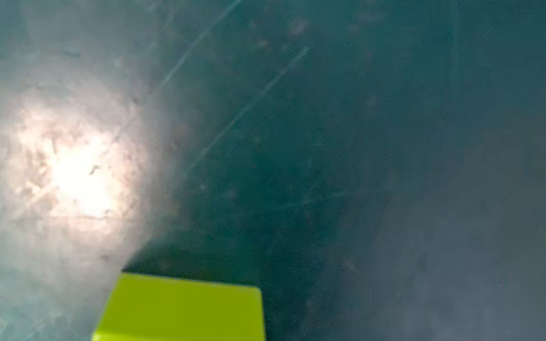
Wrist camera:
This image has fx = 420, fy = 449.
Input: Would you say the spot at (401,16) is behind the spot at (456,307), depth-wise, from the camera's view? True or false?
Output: false
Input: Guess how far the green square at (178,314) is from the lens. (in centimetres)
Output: 8.4 cm.
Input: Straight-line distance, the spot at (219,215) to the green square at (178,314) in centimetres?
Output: I get 2.0 cm.
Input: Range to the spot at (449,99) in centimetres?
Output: Approximately 8.8 cm.
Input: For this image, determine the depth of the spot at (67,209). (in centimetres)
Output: Close to 8.9 cm.
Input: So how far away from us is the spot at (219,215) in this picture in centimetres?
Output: The spot at (219,215) sits about 9.2 cm away.
